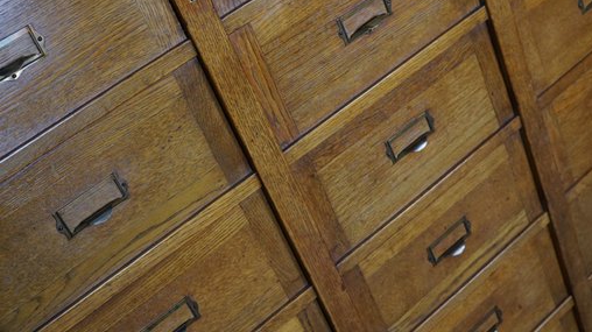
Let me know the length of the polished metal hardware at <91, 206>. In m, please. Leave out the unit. 0.09
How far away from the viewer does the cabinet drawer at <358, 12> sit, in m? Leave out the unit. 1.72
